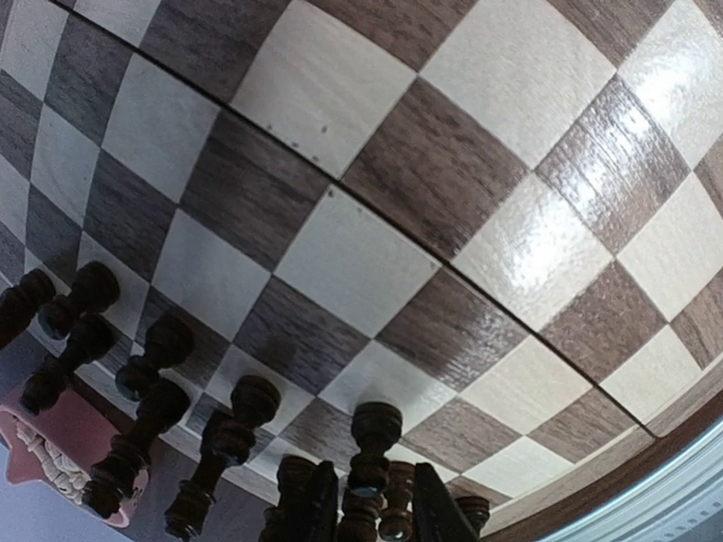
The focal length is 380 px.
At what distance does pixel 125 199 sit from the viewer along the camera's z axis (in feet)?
0.290

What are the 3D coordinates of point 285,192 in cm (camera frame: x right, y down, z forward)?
(-1.9, -2.0, 8.2)

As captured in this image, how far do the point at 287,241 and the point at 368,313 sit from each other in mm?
27

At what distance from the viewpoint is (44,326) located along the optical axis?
0.081 meters

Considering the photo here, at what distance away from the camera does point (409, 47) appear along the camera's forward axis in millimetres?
65

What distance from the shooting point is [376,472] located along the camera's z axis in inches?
3.57

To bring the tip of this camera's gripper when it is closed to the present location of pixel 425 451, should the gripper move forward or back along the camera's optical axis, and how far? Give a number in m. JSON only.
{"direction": "forward", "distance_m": 0.025}

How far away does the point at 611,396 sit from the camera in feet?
0.321

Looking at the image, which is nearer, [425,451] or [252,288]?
[252,288]

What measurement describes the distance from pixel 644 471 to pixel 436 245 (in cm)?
18.7

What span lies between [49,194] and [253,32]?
0.288ft

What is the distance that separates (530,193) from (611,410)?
7.8cm

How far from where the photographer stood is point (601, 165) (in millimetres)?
69

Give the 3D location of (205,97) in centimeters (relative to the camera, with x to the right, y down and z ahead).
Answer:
(-3.8, -4.2, 7.3)

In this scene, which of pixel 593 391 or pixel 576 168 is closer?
pixel 576 168

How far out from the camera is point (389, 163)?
0.076 meters

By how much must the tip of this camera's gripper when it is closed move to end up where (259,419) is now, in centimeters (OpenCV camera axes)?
(-3.5, -1.1, 1.4)

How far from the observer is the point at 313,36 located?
2.58 inches

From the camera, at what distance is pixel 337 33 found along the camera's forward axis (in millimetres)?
65

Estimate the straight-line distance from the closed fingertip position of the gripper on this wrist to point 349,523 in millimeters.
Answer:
48

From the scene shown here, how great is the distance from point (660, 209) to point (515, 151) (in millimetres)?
40

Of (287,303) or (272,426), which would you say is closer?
(287,303)

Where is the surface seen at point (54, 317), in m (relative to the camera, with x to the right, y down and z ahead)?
(-0.089, 0.010, 0.081)

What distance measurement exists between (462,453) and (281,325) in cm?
7.3

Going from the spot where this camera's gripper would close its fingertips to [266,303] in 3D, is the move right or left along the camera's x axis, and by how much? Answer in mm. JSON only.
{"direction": "left", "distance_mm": 29}
